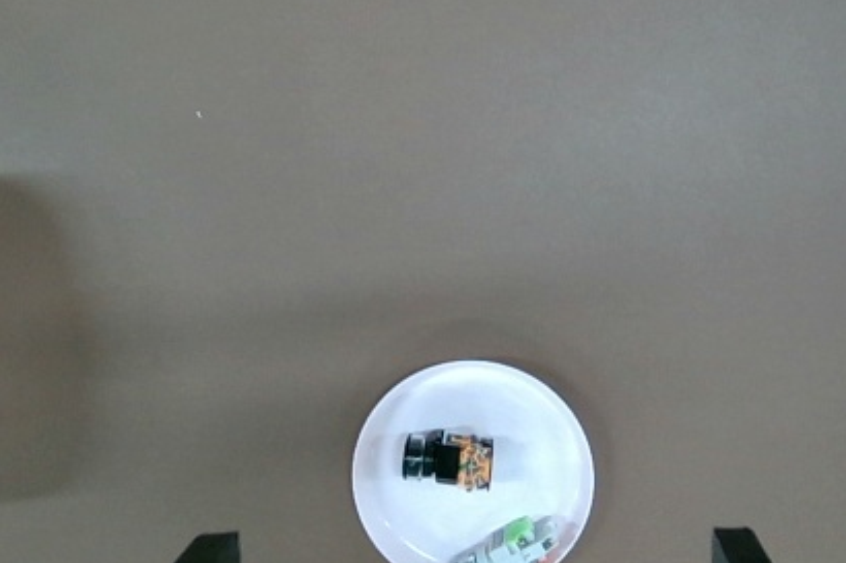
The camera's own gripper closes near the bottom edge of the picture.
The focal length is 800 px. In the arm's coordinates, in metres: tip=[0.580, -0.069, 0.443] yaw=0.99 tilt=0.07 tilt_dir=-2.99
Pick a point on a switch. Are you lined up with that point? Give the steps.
Switch: pixel (448, 460)
Where the gripper would land: (536, 294)
Error right in the image ≈ -0.065 m
Error up in the image ≈ -0.121 m
Image right, in the arm's axes = (cos(yaw), sin(yaw)) = (cos(0.99), sin(0.99)) = (0.549, 0.836)
Image up, in the arm's axes = (-sin(yaw), cos(yaw)) = (-0.836, 0.549)
Move = error right × image right + error up × image up = -0.065 × (0.549, 0.836) + (-0.121) × (-0.836, 0.549) = (0.065, -0.121) m
New position = tip + move = (0.580, -0.069) + (0.065, -0.121) = (0.645, -0.190) m
Distance to move = √(0.065² + (-0.121)²) = 0.137 m
Lined up (within 0.02 m)? 0.137 ≥ 0.02, so no
